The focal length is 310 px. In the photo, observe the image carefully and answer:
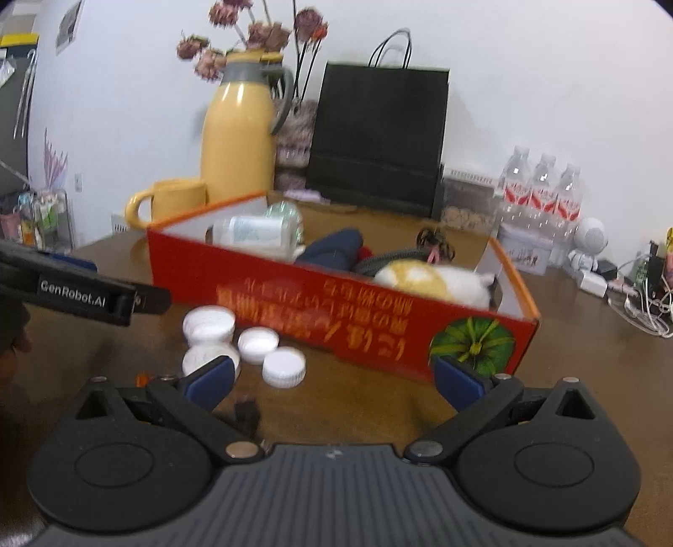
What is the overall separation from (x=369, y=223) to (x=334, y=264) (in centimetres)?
16.6

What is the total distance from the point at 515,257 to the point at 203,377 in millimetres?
532

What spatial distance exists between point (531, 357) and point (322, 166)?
19.64 inches

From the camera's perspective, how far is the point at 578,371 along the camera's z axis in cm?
23.2

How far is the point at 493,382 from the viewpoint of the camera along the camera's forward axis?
0.300 ft

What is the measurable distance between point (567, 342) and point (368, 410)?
260 millimetres

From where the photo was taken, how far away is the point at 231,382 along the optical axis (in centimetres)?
12.5

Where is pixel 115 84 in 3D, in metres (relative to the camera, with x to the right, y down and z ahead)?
(-0.883, -0.787, 0.838)

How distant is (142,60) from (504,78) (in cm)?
114.2

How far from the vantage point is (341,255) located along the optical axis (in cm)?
27.2

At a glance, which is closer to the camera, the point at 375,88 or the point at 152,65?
the point at 375,88

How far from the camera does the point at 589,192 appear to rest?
0.491 meters

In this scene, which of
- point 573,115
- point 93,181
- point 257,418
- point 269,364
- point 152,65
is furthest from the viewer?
point 93,181

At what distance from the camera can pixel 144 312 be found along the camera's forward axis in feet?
0.565

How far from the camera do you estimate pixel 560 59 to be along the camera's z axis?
406 millimetres

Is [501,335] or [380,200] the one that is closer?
[501,335]

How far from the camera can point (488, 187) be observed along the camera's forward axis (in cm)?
45.6

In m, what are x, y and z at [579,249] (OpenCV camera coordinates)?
(0.507, -0.065, 0.506)

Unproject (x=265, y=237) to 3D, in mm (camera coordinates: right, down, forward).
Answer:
(-69, -43, 305)

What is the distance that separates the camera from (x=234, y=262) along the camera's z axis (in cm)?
22.1

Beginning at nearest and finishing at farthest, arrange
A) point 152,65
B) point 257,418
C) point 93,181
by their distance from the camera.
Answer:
point 257,418
point 152,65
point 93,181

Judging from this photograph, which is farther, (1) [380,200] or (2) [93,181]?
(2) [93,181]

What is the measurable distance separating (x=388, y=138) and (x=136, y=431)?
570 millimetres
